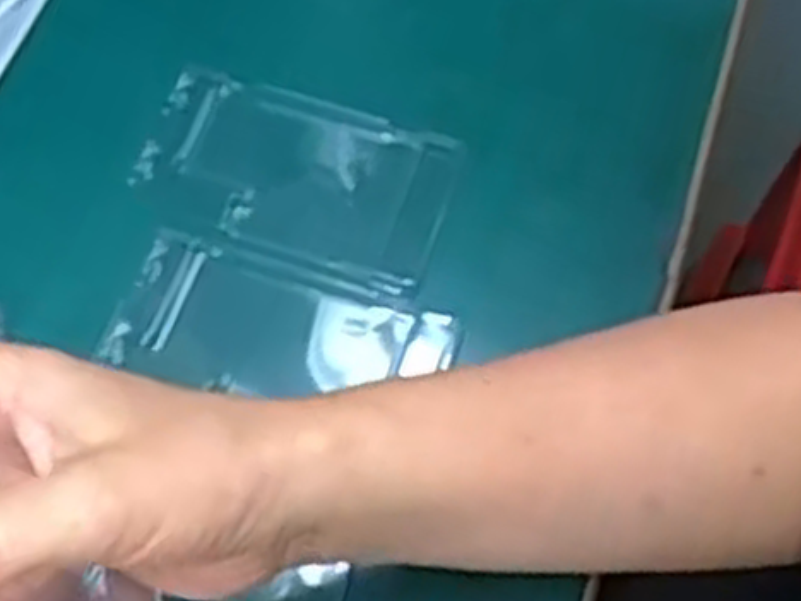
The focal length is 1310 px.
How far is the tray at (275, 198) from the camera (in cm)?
54.9
